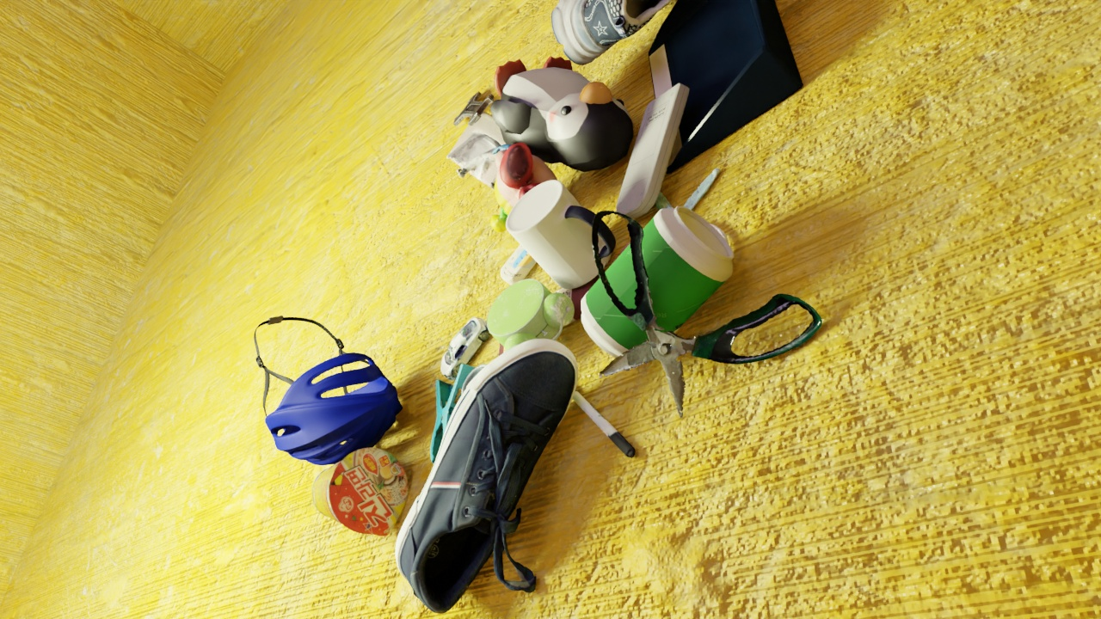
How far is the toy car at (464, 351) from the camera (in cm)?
100.4
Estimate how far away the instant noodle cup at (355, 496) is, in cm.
98.4
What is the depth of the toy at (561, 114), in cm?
97.6
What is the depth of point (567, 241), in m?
0.830
